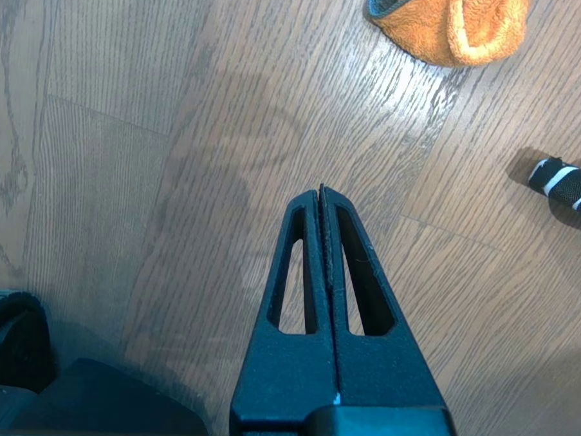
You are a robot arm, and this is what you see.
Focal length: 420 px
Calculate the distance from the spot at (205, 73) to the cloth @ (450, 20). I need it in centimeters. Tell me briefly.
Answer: Roughly 21.9 cm in a straight line.
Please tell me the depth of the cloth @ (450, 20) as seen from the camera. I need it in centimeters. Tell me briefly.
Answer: 32.9 cm.
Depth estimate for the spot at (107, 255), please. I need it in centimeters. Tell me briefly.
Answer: It's 46.6 cm away.
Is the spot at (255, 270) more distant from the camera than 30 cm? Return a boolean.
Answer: True
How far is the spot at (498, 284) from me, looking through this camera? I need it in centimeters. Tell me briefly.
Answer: Close to 46.3 cm.
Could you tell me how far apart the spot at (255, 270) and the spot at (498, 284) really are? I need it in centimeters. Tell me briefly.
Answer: That's roughly 27.4 cm.
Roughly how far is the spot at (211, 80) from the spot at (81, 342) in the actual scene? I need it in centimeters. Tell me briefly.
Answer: Straight line: 36.0 cm.
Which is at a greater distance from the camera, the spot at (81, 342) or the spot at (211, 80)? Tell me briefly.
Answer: It's the spot at (81, 342).
